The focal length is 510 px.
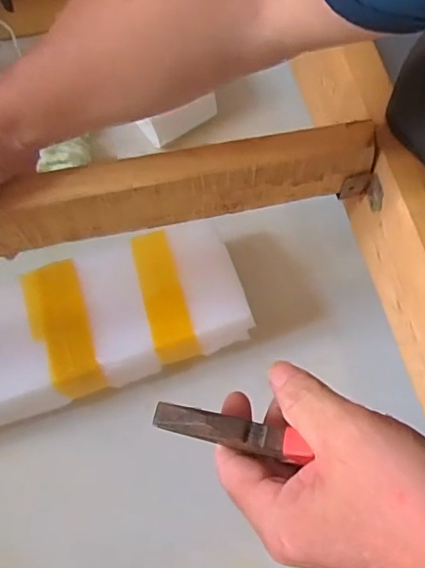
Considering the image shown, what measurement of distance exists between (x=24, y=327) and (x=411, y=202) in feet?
1.508

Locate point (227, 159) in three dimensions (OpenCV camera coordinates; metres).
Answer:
(0.014, -0.106, 0.447)

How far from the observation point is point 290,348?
680 millimetres

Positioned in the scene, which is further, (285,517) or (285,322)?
(285,322)

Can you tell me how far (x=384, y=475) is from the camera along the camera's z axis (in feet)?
0.631

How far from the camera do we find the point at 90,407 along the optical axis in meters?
0.660

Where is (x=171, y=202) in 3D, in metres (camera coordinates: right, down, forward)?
(-0.036, -0.072, 0.467)

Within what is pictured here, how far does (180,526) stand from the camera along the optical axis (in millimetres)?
616

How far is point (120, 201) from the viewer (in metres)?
0.446

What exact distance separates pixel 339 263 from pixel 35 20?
2.123ft

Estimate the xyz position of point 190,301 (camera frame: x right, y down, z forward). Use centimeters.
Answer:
(-2.5, 2.1, 60.1)

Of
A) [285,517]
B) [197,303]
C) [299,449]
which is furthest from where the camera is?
[197,303]

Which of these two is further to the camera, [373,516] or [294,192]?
[294,192]

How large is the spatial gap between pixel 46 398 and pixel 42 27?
2.112 ft

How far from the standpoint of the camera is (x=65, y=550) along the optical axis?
1.976 feet

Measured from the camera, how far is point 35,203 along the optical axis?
1.418 ft

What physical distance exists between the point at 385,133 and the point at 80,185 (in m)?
0.282

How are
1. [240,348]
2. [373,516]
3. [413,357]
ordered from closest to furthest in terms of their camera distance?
[373,516] → [413,357] → [240,348]

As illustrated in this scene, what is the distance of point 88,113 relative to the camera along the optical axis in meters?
0.361

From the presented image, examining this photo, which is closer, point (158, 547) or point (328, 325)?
point (158, 547)

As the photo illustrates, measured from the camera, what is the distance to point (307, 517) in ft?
0.676

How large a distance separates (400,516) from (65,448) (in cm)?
54.7

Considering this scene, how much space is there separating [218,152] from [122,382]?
1.034 ft
